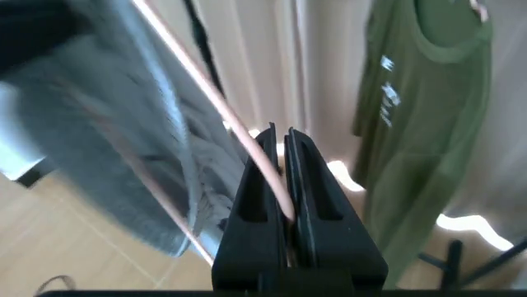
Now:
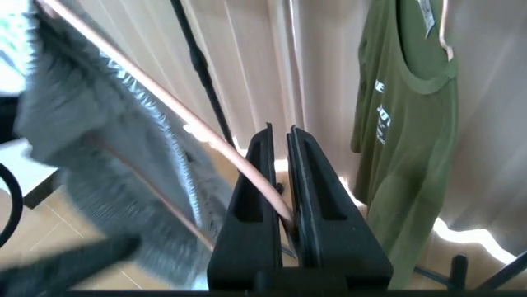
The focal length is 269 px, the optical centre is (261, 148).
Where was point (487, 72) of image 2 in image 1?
[500, 53]
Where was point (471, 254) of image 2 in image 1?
[467, 240]
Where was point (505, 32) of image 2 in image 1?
[523, 9]
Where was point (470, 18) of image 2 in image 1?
out of view
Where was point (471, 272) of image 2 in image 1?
[467, 256]
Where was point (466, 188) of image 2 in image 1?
[466, 175]
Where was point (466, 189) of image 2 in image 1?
[466, 176]
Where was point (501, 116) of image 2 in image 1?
[509, 101]
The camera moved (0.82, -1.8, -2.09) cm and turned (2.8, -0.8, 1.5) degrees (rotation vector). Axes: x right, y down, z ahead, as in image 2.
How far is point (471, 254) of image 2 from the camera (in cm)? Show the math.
Match in image 1: (467, 240)
Lens distortion: small
With the camera's turn undone = (467, 240) rotated by (-2.8, 0.8, -1.5) degrees = (479, 250)
Shift in x = 479 - 471 = 8 px, too small to triangulate
Estimated depth ≈ 87.8 cm
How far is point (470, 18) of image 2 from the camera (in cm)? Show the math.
Match in image 1: out of view, so can't triangulate
Estimated depth ≈ 52.8 cm
